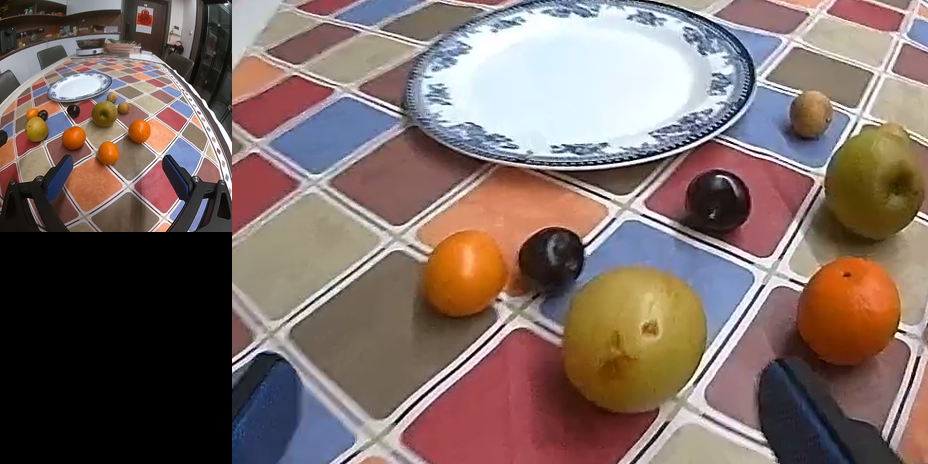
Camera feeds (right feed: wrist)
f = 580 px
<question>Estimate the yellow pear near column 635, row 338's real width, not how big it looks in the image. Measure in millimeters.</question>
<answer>46 millimeters, roughly.</answer>
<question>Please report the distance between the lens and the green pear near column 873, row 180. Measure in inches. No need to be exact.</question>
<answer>Estimated at 9 inches.</answer>
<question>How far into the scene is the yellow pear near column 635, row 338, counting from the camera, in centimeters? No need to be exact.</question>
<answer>Looks like 17 centimeters.</answer>
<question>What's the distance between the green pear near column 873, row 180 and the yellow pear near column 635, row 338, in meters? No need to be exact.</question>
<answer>Around 0.14 meters, point to point.</answer>
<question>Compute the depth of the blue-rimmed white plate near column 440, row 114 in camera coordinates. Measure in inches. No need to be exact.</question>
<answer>About 13 inches from the camera.</answer>
